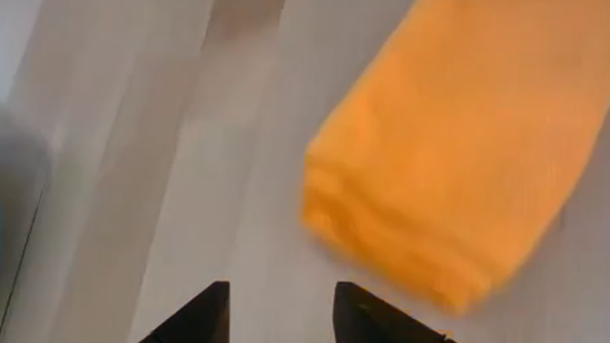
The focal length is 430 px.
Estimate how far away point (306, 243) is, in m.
0.219
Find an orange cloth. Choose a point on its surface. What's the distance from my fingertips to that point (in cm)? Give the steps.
Where the fingertips would meet: pixel (284, 307), depth: about 11.0 cm
Orange cloth: pixel (451, 146), depth: about 18.0 cm
Ahead = object depth - fingertip depth = 18.0 - 11.0 = 7.0 cm
Right of the fingertips: about 7.7 cm
Down from the fingertips: about -5.5 cm
Distance = sqrt(ahead^2 + right^2 + down^2) = sqrt(7.0^2 + 7.7^2 + (-5.5)^2) = 11.8 cm
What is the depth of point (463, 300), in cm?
17.7
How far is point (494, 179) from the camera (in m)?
0.174
